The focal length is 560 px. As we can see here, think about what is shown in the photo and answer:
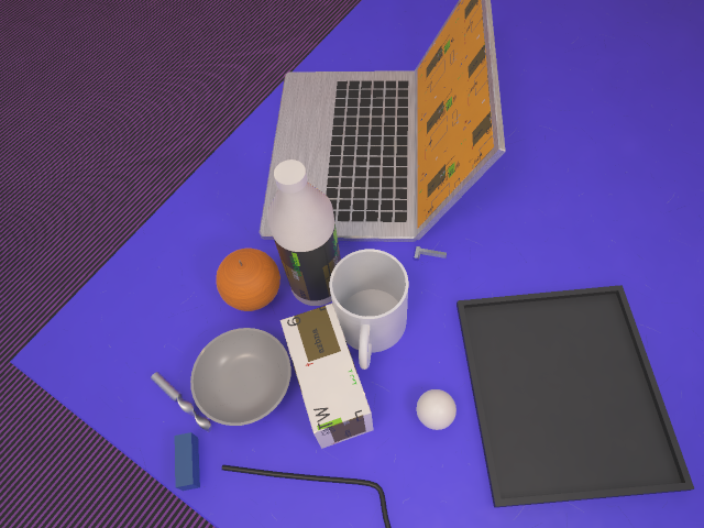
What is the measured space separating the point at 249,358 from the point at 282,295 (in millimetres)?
91

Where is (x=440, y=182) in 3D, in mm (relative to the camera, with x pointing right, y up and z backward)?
(109, 101, -689)

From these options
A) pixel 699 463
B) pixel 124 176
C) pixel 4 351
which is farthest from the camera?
pixel 124 176

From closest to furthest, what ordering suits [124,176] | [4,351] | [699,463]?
[699,463] < [4,351] < [124,176]

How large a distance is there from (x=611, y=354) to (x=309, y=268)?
0.359 metres

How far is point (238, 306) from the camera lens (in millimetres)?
665

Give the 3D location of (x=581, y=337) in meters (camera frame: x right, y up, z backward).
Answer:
(0.269, -0.086, -0.657)

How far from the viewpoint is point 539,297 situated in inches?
26.62

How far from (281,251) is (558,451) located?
36.5 centimetres

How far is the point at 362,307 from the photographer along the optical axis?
0.693 m

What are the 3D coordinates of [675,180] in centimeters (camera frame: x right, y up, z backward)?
(44.0, 11.3, -76.1)

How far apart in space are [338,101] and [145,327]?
43.3 cm

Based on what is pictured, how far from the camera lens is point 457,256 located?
724mm

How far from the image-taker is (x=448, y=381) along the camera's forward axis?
0.644 meters

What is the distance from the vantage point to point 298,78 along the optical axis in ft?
2.913

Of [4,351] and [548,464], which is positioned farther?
[4,351]

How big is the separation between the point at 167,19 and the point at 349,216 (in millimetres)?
2140

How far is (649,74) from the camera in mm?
861

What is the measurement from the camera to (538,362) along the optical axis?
2.116ft

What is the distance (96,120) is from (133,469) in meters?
1.357

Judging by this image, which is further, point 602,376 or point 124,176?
point 124,176

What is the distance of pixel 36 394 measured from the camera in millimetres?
1639

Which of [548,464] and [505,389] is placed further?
[505,389]
